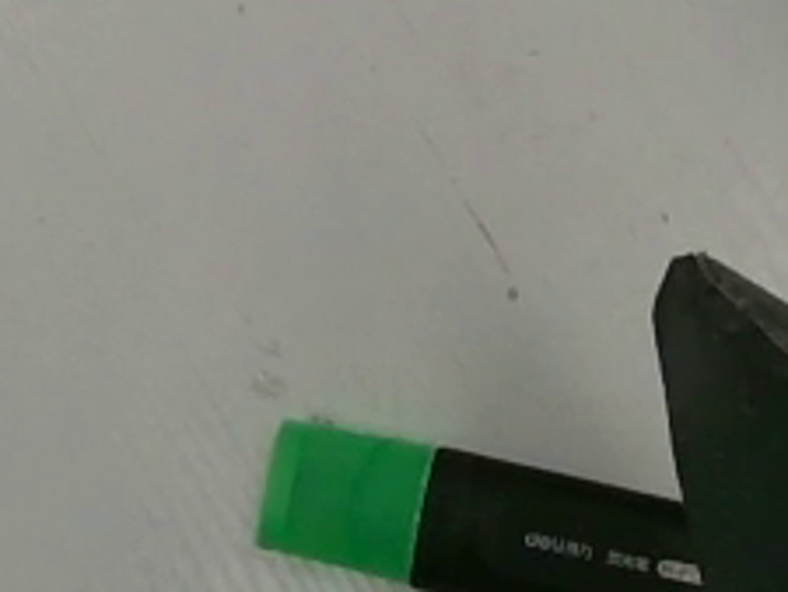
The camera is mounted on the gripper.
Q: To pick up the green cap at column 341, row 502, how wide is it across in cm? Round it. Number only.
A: 3
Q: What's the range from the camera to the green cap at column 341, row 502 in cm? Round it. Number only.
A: 27
